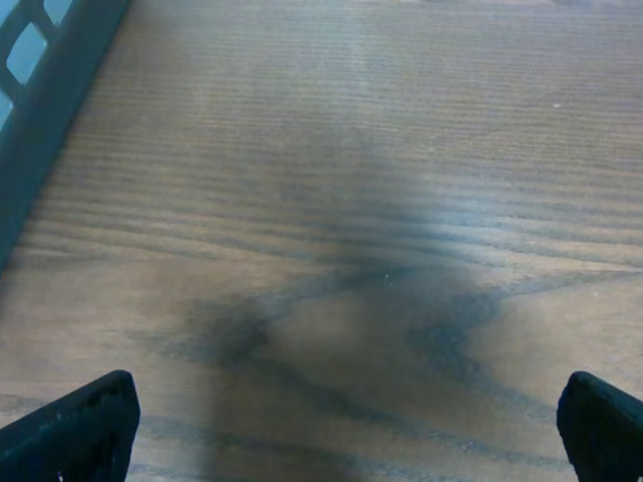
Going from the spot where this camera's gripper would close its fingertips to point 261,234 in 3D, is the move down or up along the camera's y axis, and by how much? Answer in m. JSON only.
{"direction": "up", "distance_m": 0.037}

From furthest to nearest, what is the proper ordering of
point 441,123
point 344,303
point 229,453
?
1. point 441,123
2. point 344,303
3. point 229,453

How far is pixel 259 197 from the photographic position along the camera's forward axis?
219 mm

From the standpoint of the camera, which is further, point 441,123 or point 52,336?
point 441,123

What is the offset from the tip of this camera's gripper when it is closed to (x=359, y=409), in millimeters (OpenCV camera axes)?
(11, 35, 82)

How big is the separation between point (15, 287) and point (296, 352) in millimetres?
135

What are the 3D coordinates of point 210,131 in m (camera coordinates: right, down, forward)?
(-0.059, -0.059, 0.237)

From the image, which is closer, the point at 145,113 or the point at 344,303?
the point at 344,303

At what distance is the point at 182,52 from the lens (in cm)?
26.2

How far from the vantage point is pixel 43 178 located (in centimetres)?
22.9

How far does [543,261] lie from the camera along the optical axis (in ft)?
0.647

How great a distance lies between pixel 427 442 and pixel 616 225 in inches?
5.42

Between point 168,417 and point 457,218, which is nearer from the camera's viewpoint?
point 168,417

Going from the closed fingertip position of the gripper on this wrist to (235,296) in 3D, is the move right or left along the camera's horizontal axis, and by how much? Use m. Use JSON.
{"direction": "left", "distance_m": 0.043}

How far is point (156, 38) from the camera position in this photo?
268mm

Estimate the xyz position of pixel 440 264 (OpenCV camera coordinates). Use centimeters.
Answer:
(5.5, 1.1, 20.0)

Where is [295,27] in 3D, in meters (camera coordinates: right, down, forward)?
(-0.016, -0.130, 0.266)

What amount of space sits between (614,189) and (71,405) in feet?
0.784

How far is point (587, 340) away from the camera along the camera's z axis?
0.595ft

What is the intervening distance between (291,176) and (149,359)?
108 mm

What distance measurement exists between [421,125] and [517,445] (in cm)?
15.9

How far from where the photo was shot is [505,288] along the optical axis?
19.3 centimetres

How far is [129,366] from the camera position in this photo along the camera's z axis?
0.190m

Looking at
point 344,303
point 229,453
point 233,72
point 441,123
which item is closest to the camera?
point 229,453

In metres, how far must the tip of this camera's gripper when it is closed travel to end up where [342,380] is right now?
0.090

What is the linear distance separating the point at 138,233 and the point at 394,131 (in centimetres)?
13.9

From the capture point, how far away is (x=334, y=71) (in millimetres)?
250
